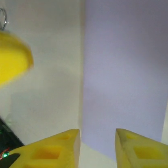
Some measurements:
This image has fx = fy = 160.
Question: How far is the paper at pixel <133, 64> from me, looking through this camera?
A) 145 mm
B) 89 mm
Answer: A) 145 mm

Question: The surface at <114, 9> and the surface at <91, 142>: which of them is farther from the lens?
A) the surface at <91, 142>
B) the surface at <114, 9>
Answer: A) the surface at <91, 142>

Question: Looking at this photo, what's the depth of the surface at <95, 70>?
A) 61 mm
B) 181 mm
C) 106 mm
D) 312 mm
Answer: B) 181 mm

